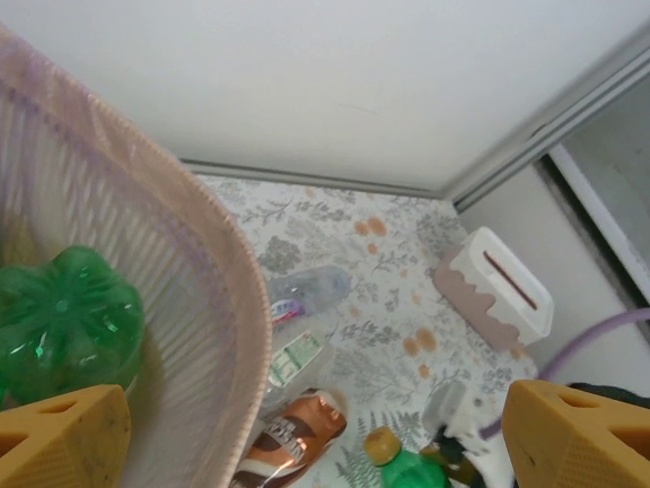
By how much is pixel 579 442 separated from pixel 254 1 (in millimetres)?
501

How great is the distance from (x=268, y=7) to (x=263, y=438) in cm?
44.4

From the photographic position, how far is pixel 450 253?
2.511ft

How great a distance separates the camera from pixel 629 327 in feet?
2.66

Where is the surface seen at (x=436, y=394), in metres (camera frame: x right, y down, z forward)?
(0.088, 0.120, 0.357)

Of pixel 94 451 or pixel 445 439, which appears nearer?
pixel 94 451

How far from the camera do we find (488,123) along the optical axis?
33.20 inches

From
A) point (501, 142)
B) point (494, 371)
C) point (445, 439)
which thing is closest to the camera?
point (445, 439)

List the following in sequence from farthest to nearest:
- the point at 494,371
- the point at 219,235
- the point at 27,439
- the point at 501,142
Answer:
the point at 501,142, the point at 494,371, the point at 219,235, the point at 27,439

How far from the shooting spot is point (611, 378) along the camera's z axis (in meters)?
0.83

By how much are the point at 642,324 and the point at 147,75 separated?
0.88 m

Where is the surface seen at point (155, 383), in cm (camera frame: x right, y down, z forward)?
(-8.7, 7.1, 22.3)

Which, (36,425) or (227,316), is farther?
(227,316)

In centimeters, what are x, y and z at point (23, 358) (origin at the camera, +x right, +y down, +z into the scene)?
(-11.6, 4.4, 16.5)

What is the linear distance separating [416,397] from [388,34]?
1.580 ft

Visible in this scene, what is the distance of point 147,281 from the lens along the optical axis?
20.6 centimetres

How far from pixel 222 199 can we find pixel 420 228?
397mm

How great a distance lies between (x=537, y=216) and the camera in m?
0.94

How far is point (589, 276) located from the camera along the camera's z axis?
2.830 ft

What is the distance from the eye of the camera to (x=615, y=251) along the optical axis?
818mm

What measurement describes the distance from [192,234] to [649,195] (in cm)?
85.8

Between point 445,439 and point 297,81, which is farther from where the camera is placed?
point 297,81

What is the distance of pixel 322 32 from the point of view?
1.737 ft
